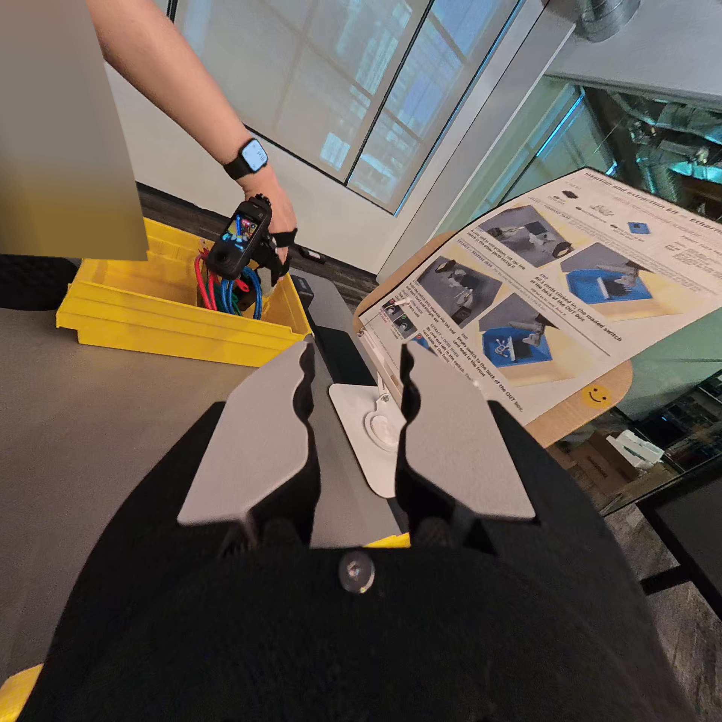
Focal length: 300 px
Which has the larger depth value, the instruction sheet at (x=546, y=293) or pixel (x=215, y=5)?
Pixel (x=215, y=5).
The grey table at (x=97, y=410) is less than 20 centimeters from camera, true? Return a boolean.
False
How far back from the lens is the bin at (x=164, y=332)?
About 39.9 centimeters.
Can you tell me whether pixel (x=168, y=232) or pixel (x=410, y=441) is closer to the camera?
Pixel (x=410, y=441).
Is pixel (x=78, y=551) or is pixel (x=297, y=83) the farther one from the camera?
Pixel (x=297, y=83).
